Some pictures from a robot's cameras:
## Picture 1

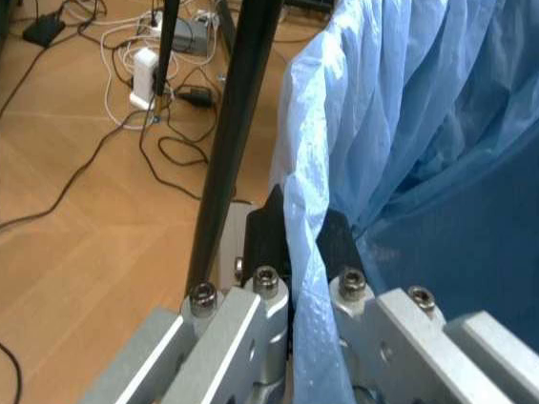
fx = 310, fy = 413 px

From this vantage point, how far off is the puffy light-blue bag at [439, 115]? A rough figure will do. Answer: about 18cm
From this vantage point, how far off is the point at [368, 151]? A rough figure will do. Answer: about 17cm
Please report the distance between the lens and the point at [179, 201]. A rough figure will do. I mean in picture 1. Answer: about 102cm
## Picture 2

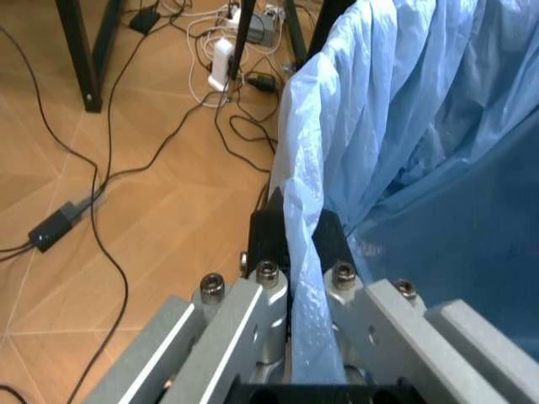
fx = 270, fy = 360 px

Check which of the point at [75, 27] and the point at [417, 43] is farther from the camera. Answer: the point at [75, 27]
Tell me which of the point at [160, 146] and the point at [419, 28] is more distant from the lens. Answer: the point at [160, 146]
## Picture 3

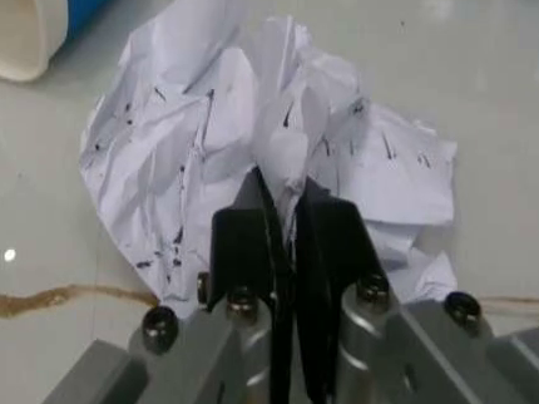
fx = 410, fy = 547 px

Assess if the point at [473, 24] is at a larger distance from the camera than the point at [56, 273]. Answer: yes
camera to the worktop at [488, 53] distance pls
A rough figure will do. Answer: about 17cm
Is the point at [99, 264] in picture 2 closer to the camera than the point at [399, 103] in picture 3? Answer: no
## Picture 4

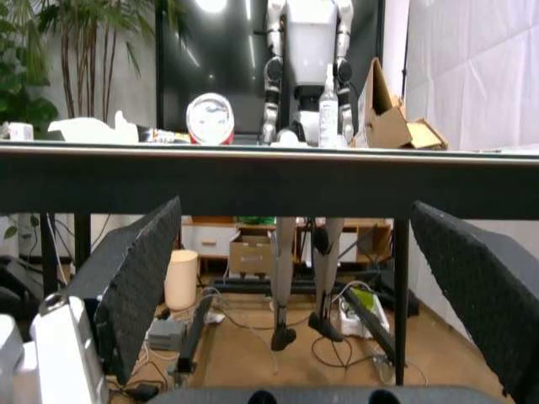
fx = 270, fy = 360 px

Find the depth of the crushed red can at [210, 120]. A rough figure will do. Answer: about 31cm
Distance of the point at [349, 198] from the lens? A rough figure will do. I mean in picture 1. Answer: about 18cm
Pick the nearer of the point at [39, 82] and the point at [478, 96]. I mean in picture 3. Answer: the point at [478, 96]
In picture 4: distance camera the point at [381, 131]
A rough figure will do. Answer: about 30cm
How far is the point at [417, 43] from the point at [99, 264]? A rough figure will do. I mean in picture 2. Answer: about 89cm
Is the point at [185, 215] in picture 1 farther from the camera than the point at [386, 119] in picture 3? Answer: yes
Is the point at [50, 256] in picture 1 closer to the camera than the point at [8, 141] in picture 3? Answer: no
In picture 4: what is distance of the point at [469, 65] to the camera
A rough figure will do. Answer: about 146cm
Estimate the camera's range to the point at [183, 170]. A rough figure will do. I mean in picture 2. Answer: about 103cm
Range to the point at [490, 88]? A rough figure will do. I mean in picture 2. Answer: about 16cm
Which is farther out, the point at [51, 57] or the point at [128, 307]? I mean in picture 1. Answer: the point at [51, 57]
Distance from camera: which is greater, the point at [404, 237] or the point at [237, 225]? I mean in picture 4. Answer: the point at [237, 225]
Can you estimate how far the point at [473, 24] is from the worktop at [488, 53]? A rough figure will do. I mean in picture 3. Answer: about 2cm
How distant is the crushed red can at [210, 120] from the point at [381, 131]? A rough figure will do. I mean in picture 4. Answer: about 19cm
